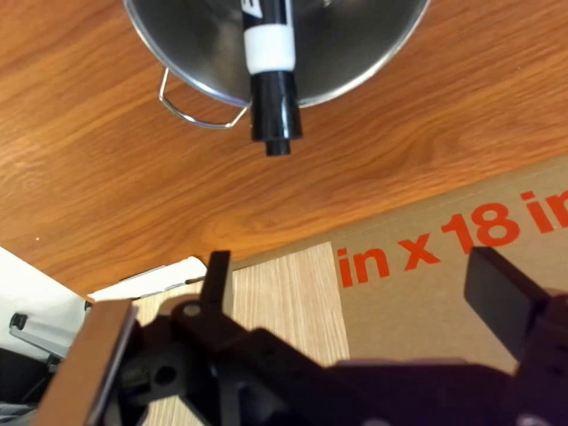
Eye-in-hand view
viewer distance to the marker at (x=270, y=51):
14.7 centimetres.
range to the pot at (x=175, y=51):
15.3 centimetres.
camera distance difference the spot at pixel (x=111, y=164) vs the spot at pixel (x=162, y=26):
12.4 centimetres.
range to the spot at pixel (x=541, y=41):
21.9 centimetres.
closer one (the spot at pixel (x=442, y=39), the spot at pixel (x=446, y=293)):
The spot at pixel (x=442, y=39).
